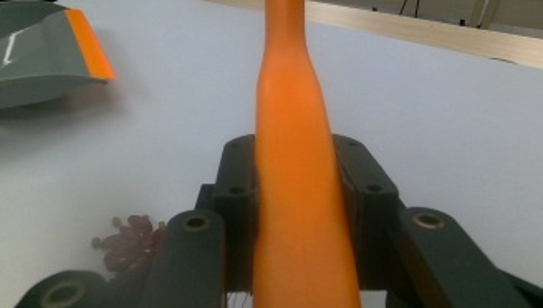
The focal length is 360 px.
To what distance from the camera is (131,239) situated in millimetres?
195

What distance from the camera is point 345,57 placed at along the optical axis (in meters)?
0.324

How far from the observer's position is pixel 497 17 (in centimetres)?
122.8

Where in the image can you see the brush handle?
(290, 95)

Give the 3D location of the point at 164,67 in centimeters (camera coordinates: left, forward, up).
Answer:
(10.1, 33.3, 8.2)

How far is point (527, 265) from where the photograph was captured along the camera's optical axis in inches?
6.83

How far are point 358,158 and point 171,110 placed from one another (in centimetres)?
21.7

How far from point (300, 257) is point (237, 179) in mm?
23

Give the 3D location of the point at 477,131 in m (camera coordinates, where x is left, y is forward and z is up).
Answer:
(-0.137, 0.243, 0.015)

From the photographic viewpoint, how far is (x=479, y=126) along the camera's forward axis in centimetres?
24.7

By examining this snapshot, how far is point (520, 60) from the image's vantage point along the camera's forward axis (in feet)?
1.117

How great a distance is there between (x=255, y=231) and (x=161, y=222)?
135 mm

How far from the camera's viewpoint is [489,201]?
202 millimetres

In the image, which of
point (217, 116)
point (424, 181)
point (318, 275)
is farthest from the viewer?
point (217, 116)

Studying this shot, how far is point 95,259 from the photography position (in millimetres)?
187

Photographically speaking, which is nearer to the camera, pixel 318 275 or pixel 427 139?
pixel 318 275

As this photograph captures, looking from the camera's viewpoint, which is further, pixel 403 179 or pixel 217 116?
pixel 217 116

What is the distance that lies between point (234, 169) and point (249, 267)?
0.076ft
